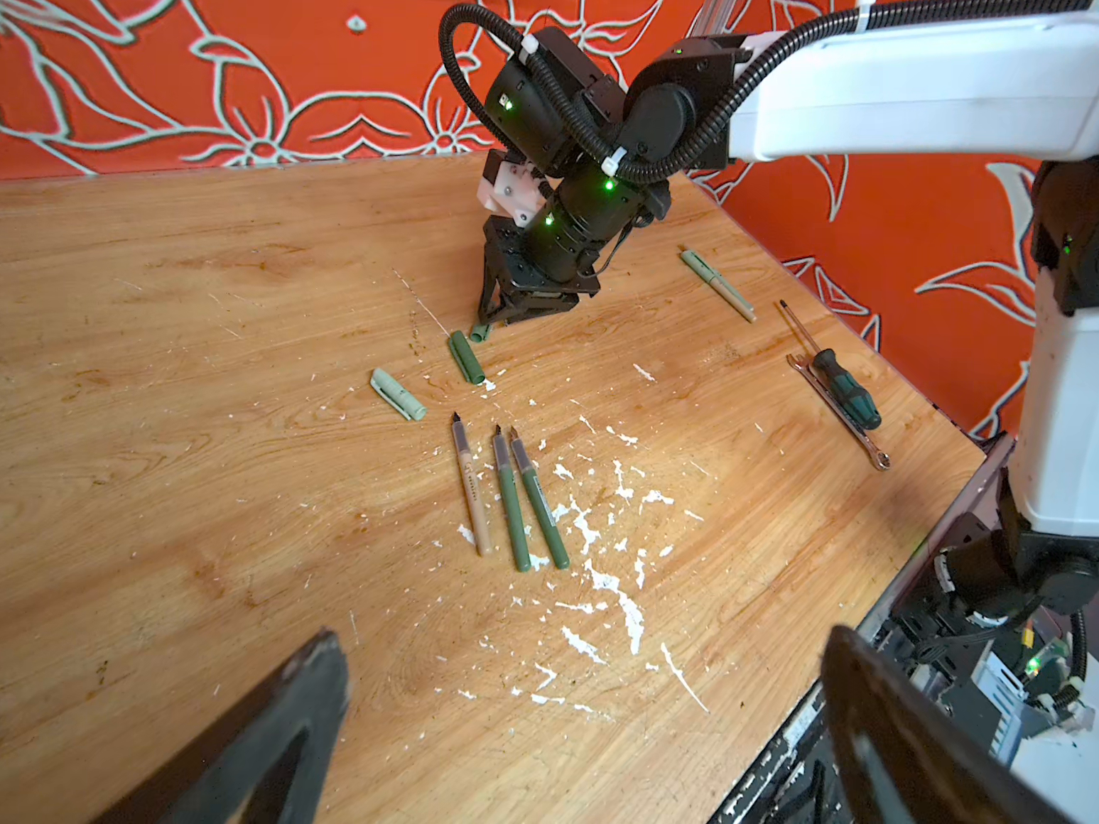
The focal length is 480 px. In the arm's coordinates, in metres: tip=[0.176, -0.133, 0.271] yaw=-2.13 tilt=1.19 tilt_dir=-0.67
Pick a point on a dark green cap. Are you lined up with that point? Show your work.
Dark green cap: at (466, 357)
Going straight down, the gripper lands at: (453, 772)
Error right in the picture ≈ -0.034 m (measured parallel to the ground, though from here the point appears right of the landing spot)
Error up in the picture ≈ 0.297 m
Picture right, in the arm's axes = (cos(yaw), sin(yaw)) = (cos(-2.13), sin(-2.13)) = (-0.531, -0.848)
Picture up, in the arm's axes = (-sin(yaw), cos(yaw)) = (0.848, -0.531)
Move = error right × picture right + error up × picture up = -0.034 × (-0.531, -0.848) + 0.297 × (0.848, -0.531) = (0.270, -0.129) m
Target = tip + move = (0.176, -0.133) + (0.270, -0.129) = (0.446, -0.262) m
Length of the move = √(0.270² + (-0.129)²) = 0.299 m
Lined up (within 0.02 m)? 0.299 ≥ 0.02, so no
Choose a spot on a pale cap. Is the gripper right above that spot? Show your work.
Pale cap: at (398, 393)
Going straight down, the gripper lands at: (453, 772)
Error right in the picture ≈ -0.085 m
Error up in the picture ≈ 0.244 m
Picture right, in the arm's axes = (cos(yaw), sin(yaw)) = (cos(-2.13), sin(-2.13)) = (-0.531, -0.848)
Picture up, in the arm's axes = (-sin(yaw), cos(yaw)) = (0.848, -0.531)
Move = error right × picture right + error up × picture up = -0.085 × (-0.531, -0.848) + 0.244 × (0.848, -0.531) = (0.252, -0.057) m
Target = tip + move = (0.176, -0.133) + (0.252, -0.057) = (0.428, -0.190) m
Length of the move = √(0.252² + (-0.057)²) = 0.258 m
Lined up (within 0.02 m)? 0.258 ≥ 0.02, so no
